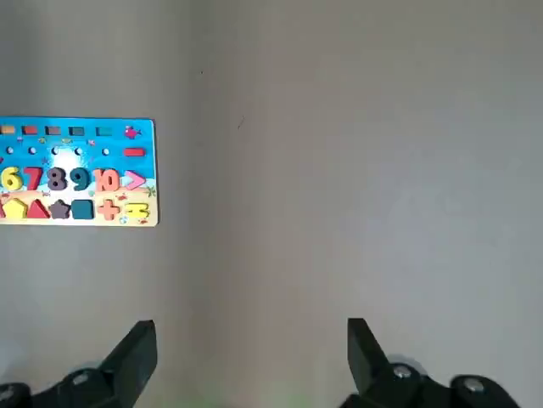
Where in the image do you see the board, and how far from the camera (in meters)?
(77, 153), 0.538 meters

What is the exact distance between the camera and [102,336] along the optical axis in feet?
1.966

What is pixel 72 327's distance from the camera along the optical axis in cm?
59.6

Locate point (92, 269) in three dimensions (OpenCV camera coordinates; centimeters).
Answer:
(-31.9, 11.2, 57.6)

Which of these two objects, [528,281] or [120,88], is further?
[528,281]

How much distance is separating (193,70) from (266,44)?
122mm

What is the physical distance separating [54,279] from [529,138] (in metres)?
0.841

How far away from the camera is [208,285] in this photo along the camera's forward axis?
22.88 inches

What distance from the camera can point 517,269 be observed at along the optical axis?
22.56 inches

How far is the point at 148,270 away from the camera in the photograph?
0.577 m

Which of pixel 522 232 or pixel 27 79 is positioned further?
pixel 522 232

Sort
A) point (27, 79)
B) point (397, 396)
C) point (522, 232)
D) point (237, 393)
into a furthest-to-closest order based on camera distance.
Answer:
point (237, 393)
point (522, 232)
point (27, 79)
point (397, 396)

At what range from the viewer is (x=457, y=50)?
0.507 m

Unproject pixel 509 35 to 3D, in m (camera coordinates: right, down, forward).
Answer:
(0.364, -0.262, 0.502)

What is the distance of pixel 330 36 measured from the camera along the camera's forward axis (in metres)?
0.505

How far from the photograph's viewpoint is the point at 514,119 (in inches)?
20.69

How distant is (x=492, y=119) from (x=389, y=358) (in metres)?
0.450

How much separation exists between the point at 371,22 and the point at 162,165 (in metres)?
0.399
